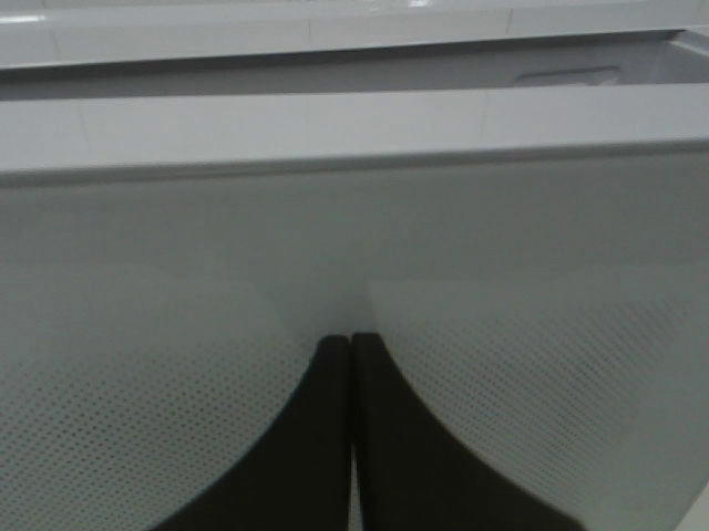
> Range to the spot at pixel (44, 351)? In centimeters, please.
11.4 cm
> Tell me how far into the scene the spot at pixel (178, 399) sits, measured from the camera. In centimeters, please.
12.6 cm
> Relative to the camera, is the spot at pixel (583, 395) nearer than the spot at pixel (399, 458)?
No
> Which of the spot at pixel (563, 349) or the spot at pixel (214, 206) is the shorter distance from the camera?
The spot at pixel (214, 206)
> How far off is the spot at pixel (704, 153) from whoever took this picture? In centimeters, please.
11.1 cm
